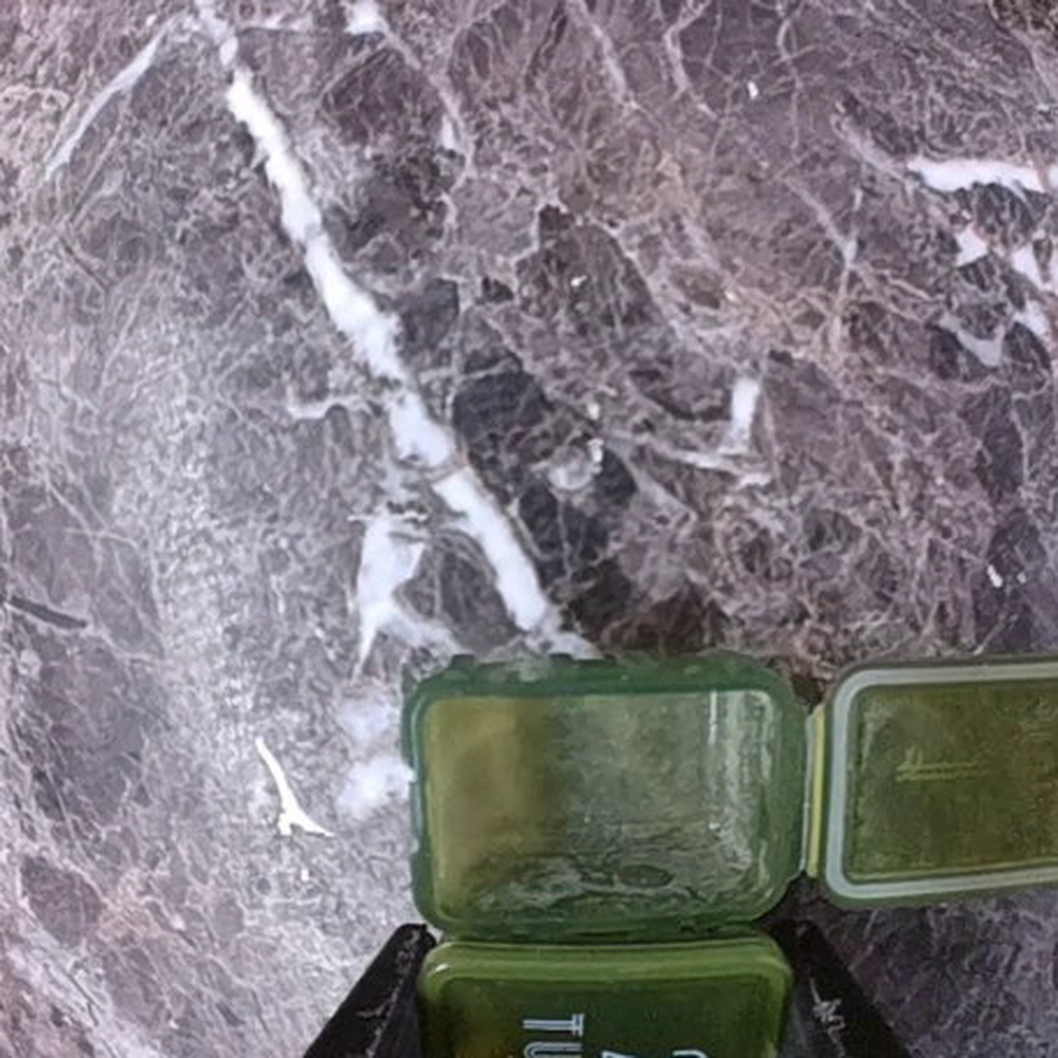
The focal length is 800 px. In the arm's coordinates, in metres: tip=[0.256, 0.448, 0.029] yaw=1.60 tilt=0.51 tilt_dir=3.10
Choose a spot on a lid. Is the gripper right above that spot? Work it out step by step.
Lid: pixel (625, 1026)
Going straight down, the gripper lands at: (603, 962)
Offset right in the image ≈ 0.002 m
Offset up in the image ≈ 0.001 m
Image right, in the arm's axes = (cos(yaw), sin(yaw)) = (cos(1.60), sin(1.60)) = (-0.029, 1.000)
Image up, in the arm's axes = (-sin(yaw), cos(yaw)) = (-1.000, -0.029)
Move = offset right · image right + offset up · image up = 0.002 · (-0.029, 1.000) + 0.001 · (-1.000, -0.029) = (-0.001, 0.002) m
New position = tip + move = (0.256, 0.448) + (-0.001, 0.002) = (0.255, 0.450) m
Distance to move = √((-0.001)² + 0.002²) = 0.002 m
Lined up (within 0.02 m)? 0.002 < 0.02, so yes
